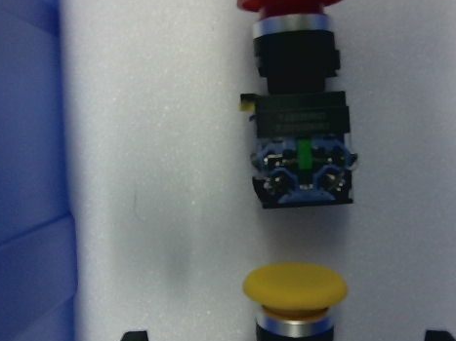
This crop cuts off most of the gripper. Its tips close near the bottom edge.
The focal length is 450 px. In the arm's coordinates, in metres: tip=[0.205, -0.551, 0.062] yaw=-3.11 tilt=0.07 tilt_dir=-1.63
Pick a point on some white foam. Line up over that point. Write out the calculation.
White foam: at (173, 227)
Going straight down, the gripper lands at: (290, 339)
Offset right in the picture ≈ -0.046 m
Offset up in the picture ≈ 0.036 m
Picture right, in the arm's axes = (cos(yaw), sin(yaw)) = (cos(-3.11), sin(-3.11)) = (-1.000, -0.032)
Picture up, in the arm's axes = (-sin(yaw), cos(yaw)) = (0.032, -1.000)
Move = offset right × picture right + offset up × picture up = -0.046 × (-1.000, -0.032) + 0.036 × (0.032, -1.000) = (0.047, -0.035) m
New position = tip + move = (0.205, -0.551) + (0.047, -0.035) = (0.252, -0.586) m
Distance to move = √(0.047² + (-0.035)²) = 0.059 m
Lined up to begin with (within 0.02 m)? 0.059 ≥ 0.02, so no
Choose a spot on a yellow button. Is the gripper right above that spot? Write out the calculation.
Yellow button: at (286, 285)
Going straight down, the gripper lands at: (290, 339)
Offset right in the picture ≈ 0.000 m
Offset up in the picture ≈ 0.016 m
Picture right, in the arm's axes = (cos(yaw), sin(yaw)) = (cos(-3.11), sin(-3.11)) = (-1.000, -0.032)
Picture up, in the arm's axes = (-sin(yaw), cos(yaw)) = (0.032, -1.000)
Move = offset right × picture right + offset up × picture up = 0.000 × (-1.000, -0.032) + 0.016 × (0.032, -1.000) = (0.001, -0.016) m
New position = tip + move = (0.205, -0.551) + (0.001, -0.016) = (0.206, -0.567) m
Distance to move = √(0.001² + (-0.016)²) = 0.016 m
Lined up (within 0.02 m)? 0.016 < 0.02, so yes
